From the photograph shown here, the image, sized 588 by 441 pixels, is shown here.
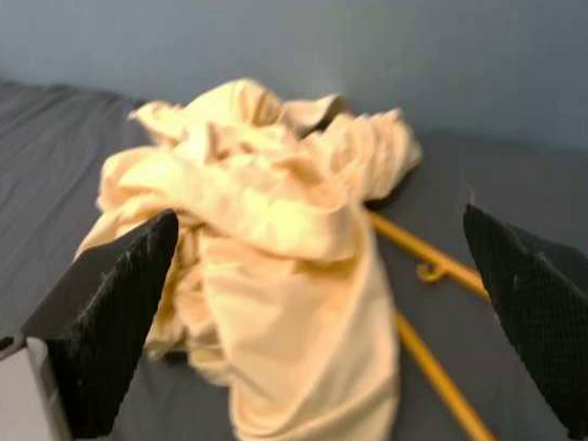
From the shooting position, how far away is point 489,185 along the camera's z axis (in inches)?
16.73

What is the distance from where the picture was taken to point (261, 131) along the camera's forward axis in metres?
0.434

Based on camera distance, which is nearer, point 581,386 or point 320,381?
point 581,386

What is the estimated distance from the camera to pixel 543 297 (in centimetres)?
8.7

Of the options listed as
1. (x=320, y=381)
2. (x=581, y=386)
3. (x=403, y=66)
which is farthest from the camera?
(x=403, y=66)

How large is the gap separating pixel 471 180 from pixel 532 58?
0.132 metres

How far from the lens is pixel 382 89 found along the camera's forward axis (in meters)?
0.524

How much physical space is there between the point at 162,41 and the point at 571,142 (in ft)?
2.177

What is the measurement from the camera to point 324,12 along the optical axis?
0.504 metres

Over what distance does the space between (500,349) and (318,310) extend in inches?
6.33

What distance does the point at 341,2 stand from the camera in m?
0.487

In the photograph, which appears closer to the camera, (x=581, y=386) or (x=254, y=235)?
(x=581, y=386)

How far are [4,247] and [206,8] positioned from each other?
1.364ft

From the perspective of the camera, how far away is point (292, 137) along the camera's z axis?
0.429 meters

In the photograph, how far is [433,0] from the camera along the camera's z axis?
17.30 inches

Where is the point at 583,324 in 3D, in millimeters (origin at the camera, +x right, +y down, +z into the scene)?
(63, 17, 76)

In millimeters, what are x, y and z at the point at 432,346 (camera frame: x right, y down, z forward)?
(124, 85, 313)

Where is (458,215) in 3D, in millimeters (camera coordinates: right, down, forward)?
(188, -4, 401)

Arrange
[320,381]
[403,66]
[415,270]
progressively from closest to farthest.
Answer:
[320,381], [415,270], [403,66]

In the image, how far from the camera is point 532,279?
3.54 inches

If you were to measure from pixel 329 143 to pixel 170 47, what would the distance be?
384 millimetres

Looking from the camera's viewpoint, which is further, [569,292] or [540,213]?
[540,213]

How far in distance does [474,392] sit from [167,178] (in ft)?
1.038
